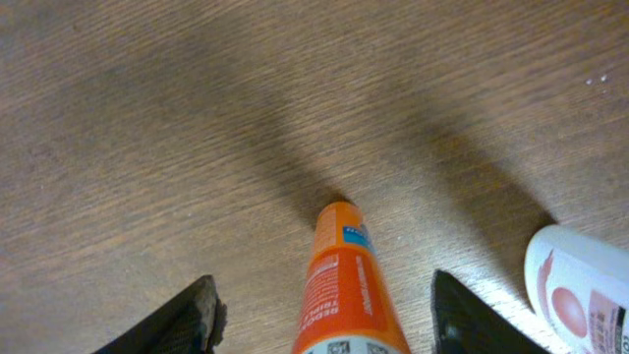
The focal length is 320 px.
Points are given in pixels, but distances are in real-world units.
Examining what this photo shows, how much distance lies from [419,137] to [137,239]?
176mm

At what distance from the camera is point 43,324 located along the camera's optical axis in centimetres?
20.6

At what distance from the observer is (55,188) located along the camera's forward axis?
19.2cm

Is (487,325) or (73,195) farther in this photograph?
(73,195)

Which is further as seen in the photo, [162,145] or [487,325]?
[162,145]

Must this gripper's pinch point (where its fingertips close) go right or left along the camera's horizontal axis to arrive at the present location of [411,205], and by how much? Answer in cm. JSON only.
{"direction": "right", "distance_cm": 5.6}

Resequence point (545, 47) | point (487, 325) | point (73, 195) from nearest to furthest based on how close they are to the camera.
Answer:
1. point (487, 325)
2. point (545, 47)
3. point (73, 195)

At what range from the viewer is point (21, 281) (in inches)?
8.00

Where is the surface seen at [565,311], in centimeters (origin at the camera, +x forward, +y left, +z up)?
(14.6, -11.7, -6.2)

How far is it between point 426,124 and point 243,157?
103 millimetres

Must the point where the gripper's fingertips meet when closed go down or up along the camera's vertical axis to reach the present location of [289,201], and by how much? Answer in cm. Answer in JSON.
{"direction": "up", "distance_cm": 2.0}

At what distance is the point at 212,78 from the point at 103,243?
0.12 metres

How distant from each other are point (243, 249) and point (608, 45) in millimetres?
223

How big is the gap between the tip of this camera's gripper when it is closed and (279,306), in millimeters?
110

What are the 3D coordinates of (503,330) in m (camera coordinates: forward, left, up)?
(0.062, -0.038, -0.030)

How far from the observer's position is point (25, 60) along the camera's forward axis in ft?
0.60

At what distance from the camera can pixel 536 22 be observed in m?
0.16

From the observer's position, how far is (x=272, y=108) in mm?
177

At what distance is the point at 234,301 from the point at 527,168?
0.18m

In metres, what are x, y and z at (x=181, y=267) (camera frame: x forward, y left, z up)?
(0.194, 0.079, -0.056)

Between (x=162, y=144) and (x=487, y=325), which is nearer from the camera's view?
(x=487, y=325)

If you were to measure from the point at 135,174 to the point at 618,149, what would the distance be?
0.879ft

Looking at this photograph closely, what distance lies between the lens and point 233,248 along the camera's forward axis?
190mm

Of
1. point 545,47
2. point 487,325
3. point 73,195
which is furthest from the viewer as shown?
point 73,195

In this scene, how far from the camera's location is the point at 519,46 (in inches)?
6.45

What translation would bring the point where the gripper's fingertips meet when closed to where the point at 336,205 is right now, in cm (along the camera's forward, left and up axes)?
(8.0, -1.4, 1.9)

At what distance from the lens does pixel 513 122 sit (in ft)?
0.56
